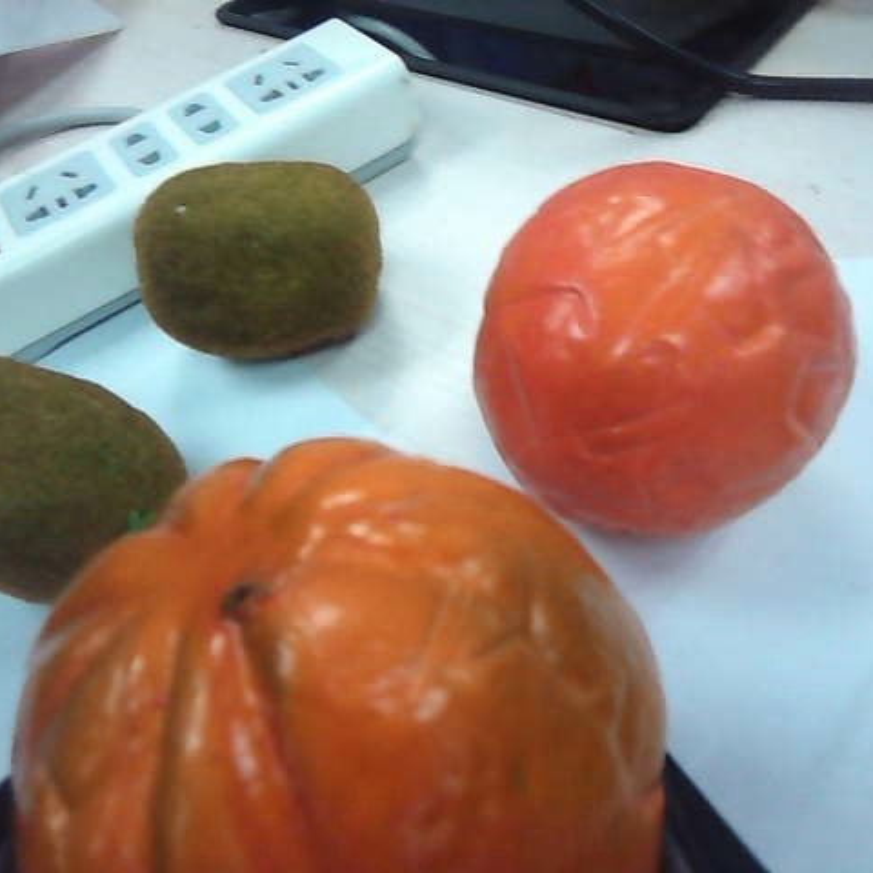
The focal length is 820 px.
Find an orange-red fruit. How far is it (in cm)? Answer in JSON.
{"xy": [666, 341], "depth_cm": 13.9}
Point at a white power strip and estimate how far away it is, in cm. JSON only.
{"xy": [4, 273], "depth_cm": 25.5}
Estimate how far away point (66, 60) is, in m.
0.429
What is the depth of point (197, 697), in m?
0.072
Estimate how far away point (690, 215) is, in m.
0.147
